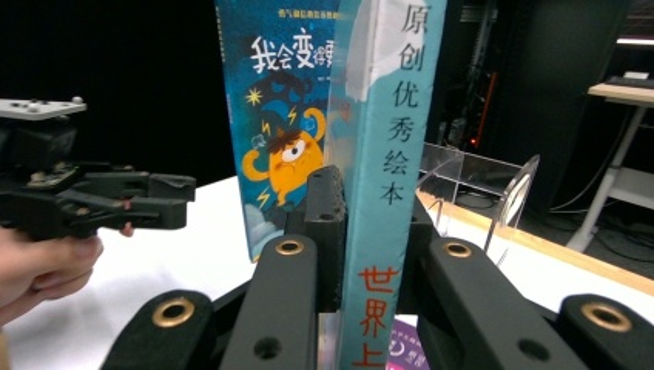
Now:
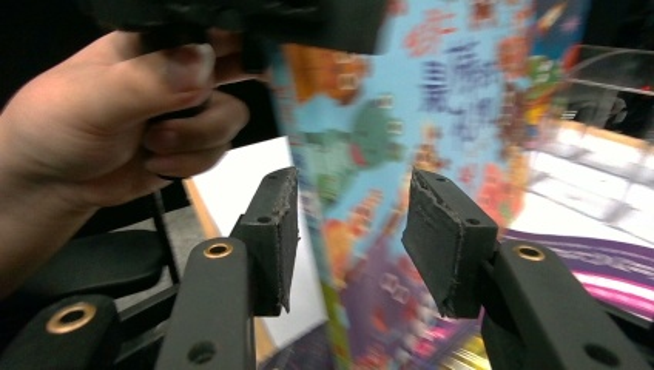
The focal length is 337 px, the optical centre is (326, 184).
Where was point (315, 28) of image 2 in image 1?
moved
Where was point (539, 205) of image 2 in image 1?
hidden
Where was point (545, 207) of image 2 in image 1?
hidden
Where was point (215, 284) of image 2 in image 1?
on the gripper
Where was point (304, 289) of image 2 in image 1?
out of view
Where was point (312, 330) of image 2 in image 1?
out of view
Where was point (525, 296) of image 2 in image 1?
on the gripper
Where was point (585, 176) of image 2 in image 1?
hidden
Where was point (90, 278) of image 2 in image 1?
out of view
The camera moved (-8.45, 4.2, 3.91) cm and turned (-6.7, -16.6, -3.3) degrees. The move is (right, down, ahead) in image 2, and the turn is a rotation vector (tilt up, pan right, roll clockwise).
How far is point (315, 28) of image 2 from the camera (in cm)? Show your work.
Match in image 1: it moved, so can't triangulate
Estimated depth ≈ 10.1 cm
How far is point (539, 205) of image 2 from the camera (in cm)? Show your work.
Match in image 1: hidden, so can't triangulate
Estimated depth ≈ 33.9 cm
